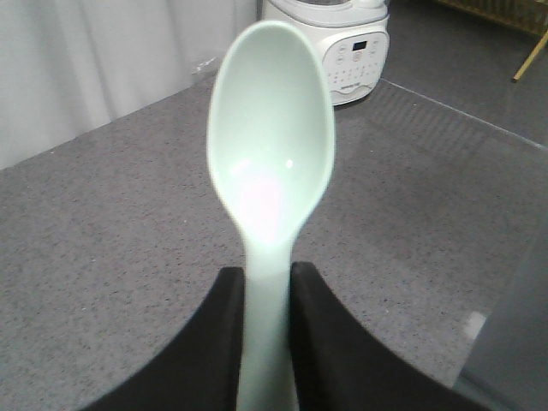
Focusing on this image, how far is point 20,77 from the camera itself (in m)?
0.575

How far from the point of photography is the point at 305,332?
8.3 cm

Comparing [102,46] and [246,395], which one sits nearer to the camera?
[246,395]

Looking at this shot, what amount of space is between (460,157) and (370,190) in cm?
19.9

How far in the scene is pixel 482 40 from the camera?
1.085m

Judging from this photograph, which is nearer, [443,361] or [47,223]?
[443,361]

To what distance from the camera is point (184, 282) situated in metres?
0.501

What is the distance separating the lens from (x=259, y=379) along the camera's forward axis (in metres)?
0.102

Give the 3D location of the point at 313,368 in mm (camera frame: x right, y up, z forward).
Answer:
(8, -32, 74)

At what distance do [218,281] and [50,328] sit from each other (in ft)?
1.393

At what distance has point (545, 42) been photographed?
3.022ft

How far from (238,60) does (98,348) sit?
15.85 inches

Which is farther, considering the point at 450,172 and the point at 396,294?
the point at 450,172

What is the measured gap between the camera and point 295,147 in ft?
0.427

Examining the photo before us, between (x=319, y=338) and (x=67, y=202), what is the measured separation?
57.1 cm

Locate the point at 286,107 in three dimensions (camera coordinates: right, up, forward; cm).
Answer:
(0.6, 2.5, 13.0)

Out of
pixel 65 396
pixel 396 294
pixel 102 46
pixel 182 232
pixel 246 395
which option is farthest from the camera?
pixel 102 46

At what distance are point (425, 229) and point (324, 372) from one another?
580 millimetres

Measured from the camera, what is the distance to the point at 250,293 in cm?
10.2

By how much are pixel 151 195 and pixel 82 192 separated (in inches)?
3.70

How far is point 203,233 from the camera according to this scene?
56.0 cm

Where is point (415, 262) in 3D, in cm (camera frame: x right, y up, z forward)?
(19.7, -9.8, 55.6)

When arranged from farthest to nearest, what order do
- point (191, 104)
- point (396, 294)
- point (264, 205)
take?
point (191, 104) > point (396, 294) > point (264, 205)
